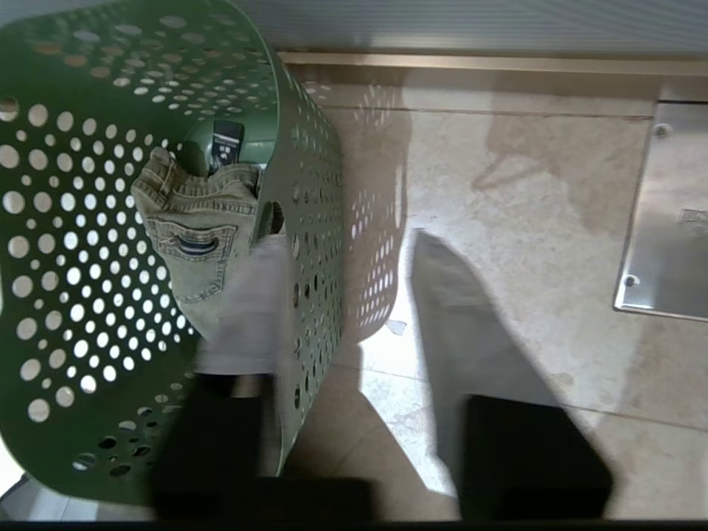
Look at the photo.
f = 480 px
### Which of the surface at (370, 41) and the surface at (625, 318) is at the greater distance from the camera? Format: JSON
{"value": "surface at (625, 318)"}

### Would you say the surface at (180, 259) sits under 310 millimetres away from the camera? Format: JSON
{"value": false}

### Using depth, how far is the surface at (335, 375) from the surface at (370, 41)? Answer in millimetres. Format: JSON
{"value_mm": 419}

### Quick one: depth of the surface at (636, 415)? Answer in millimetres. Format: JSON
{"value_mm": 597}

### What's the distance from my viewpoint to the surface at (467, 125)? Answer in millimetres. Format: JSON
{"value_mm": 583}

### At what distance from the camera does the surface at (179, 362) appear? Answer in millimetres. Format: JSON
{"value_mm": 588}

